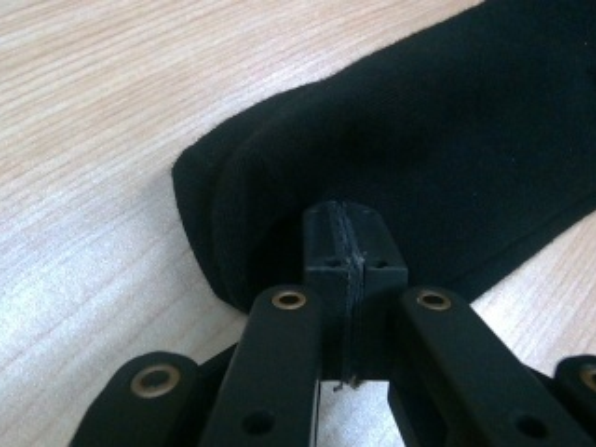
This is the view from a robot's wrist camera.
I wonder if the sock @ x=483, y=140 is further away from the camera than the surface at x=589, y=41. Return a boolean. False
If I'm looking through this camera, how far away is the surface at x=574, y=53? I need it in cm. 15.2 cm.
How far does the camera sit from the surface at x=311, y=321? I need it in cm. 6.6 cm.
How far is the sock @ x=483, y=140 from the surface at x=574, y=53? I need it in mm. 60 mm.
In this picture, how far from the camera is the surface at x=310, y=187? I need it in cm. 9.8 cm.
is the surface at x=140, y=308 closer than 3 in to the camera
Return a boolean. False
